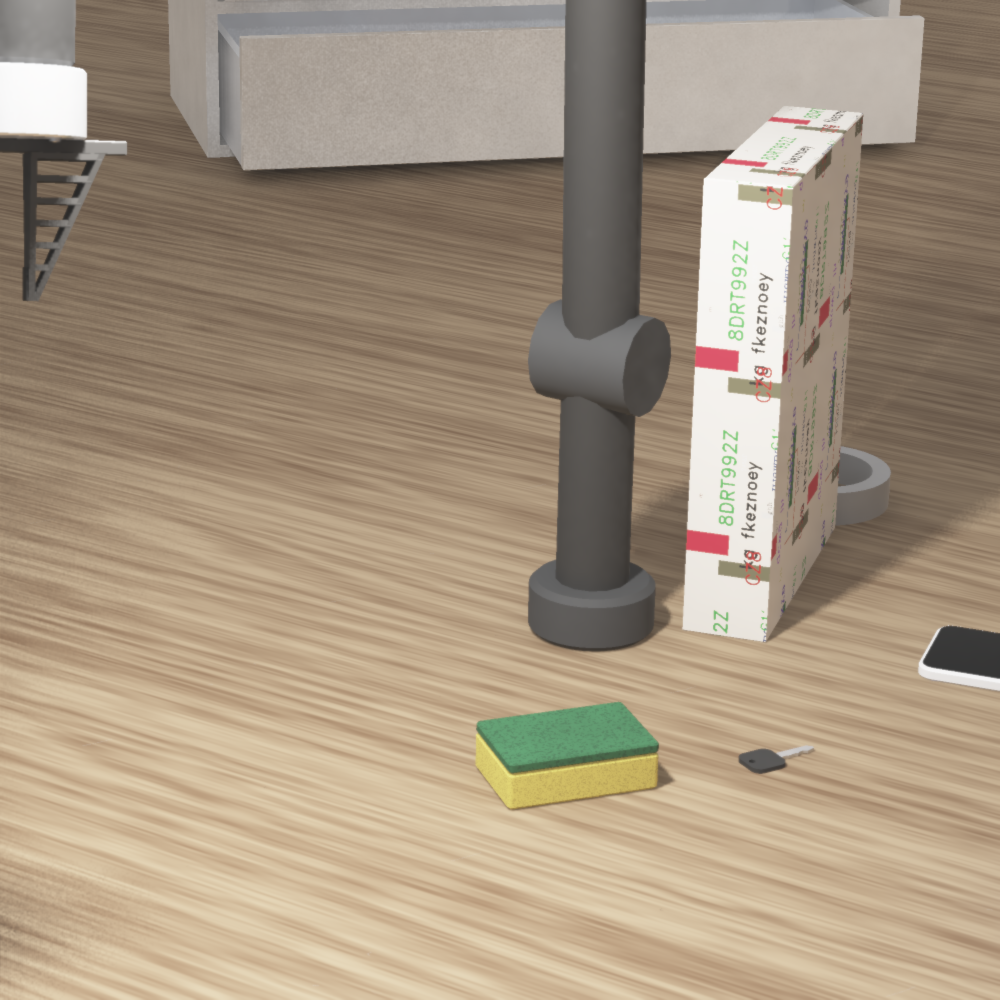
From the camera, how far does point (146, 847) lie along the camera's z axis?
4.718 ft

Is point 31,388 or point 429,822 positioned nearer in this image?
point 429,822

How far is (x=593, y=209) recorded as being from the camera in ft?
5.228

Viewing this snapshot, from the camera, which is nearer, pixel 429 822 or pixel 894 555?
pixel 429 822

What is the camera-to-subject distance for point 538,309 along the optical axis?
92.64 inches

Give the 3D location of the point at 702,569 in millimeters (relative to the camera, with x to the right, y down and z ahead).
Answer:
(127, 43, 1698)

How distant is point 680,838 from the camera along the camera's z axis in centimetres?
145.9

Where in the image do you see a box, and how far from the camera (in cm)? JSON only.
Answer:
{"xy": [770, 367], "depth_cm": 163.8}

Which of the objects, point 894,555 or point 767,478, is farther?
point 894,555

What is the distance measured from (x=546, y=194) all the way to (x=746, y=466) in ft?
3.596

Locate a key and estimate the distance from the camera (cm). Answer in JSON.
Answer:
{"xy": [769, 759], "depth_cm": 154.3}

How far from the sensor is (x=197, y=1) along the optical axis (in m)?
2.825

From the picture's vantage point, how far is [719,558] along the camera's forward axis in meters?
1.691

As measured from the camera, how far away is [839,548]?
1851 millimetres

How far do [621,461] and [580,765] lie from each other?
0.241m

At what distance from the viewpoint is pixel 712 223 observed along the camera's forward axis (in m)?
1.619

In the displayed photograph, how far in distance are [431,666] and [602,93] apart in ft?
1.191

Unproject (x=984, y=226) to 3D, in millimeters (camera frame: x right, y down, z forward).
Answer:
(470, -266, 2636)

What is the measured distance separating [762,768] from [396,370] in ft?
2.437
